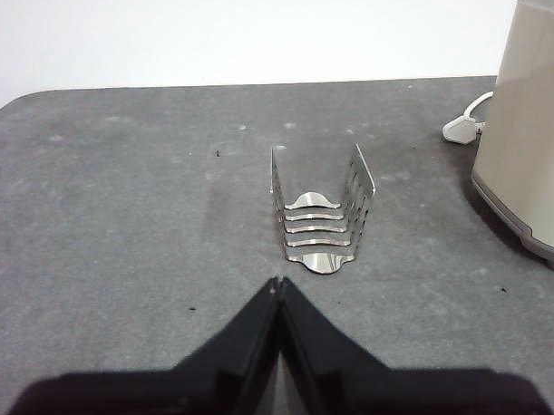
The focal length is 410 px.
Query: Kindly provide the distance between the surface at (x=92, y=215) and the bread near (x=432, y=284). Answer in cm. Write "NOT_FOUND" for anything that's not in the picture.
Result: NOT_FOUND
Query: From where this photo was taken, how far away is the rack, in cm? Write "NOT_FOUND" for anything that's not in the picture.
Result: approximately 37.4 centimetres
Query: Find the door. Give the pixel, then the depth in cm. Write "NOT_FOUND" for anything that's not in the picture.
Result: NOT_FOUND
Query: What's the straight distance from the surface at (x=356, y=142) over to the surface at (x=292, y=302), in cm?
Result: approximately 42.0 centimetres
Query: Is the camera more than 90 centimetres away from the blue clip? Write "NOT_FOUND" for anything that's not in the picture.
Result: NOT_FOUND
